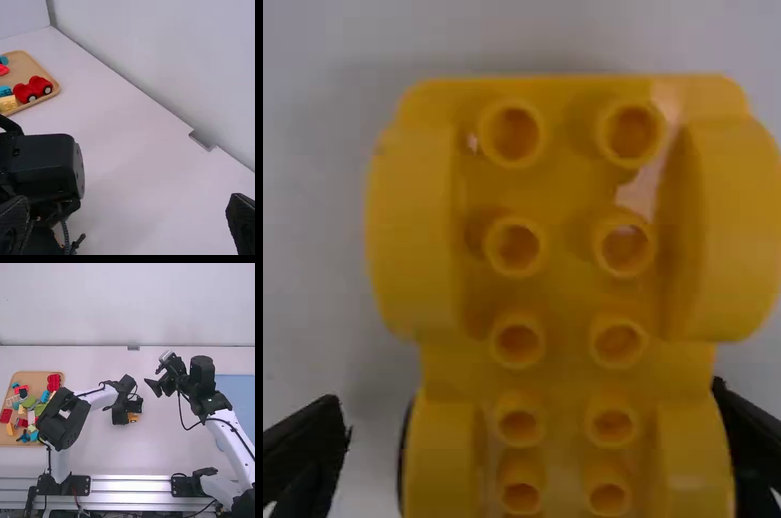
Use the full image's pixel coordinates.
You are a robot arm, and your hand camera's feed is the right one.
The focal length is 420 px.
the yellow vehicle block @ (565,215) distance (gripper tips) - 5.2 centimetres.
